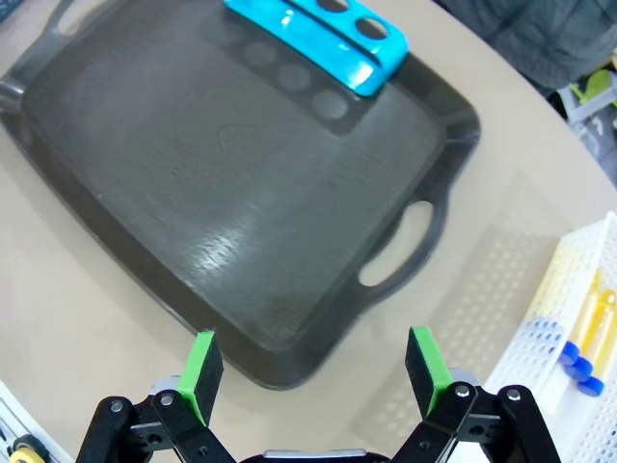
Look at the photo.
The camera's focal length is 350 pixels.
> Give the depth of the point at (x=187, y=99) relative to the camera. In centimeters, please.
26.3 cm
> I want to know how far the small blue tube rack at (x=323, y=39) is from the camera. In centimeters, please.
25.2 cm
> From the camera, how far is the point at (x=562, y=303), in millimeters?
239 mm
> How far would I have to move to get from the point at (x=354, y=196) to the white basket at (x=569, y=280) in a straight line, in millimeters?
209 mm
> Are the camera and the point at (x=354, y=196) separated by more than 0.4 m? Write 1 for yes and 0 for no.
0
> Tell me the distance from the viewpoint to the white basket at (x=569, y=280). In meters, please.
0.249 m
